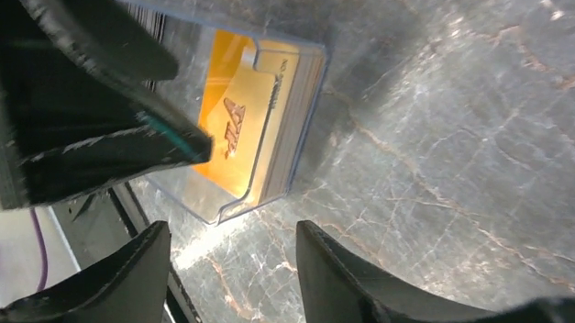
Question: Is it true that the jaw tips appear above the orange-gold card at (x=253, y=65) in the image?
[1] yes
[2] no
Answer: [2] no

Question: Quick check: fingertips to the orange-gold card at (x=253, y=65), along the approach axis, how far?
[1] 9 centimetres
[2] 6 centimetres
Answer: [1] 9 centimetres

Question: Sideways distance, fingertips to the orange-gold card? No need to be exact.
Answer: 1 centimetre right.

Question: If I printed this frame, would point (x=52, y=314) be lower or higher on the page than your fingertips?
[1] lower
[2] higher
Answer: [1] lower

